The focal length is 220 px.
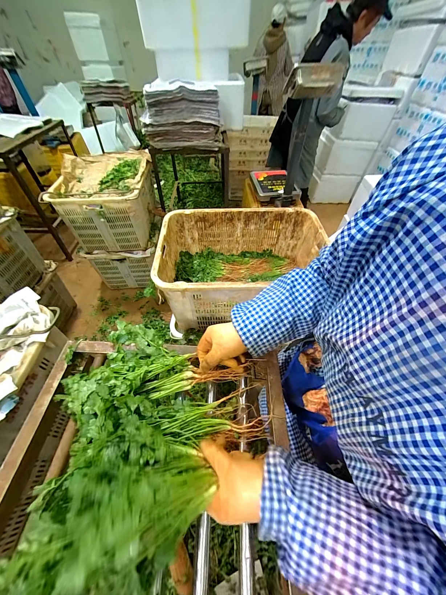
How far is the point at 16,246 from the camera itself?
1078mm

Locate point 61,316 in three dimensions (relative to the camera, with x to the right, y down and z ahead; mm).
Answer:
(-1055, 127, 1405)

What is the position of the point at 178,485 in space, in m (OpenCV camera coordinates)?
(-0.054, 0.226, 0.260)

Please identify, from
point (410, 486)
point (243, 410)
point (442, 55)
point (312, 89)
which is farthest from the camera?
point (442, 55)

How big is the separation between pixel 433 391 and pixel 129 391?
1.257ft

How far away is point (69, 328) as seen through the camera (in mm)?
1418

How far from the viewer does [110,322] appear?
1456mm

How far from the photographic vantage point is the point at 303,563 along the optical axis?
0.212 meters

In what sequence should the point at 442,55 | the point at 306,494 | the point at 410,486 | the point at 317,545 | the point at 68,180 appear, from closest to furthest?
1. the point at 410,486
2. the point at 317,545
3. the point at 306,494
4. the point at 68,180
5. the point at 442,55

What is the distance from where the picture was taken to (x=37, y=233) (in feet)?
5.411

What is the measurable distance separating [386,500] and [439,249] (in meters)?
0.211

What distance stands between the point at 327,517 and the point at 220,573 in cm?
87.8

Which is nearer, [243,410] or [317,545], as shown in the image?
[317,545]

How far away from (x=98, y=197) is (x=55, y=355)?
0.819m

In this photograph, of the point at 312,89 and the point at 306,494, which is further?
the point at 312,89

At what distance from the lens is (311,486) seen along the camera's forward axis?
25.1 cm

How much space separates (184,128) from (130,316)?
1.209 m

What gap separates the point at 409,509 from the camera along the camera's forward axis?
6.51 inches

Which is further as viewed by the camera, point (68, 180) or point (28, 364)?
point (68, 180)

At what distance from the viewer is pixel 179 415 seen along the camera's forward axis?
1.197 ft

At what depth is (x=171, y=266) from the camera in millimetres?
966

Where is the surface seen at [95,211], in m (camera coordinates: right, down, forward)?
(-0.668, -0.449, 1.128)

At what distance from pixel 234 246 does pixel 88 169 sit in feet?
3.551
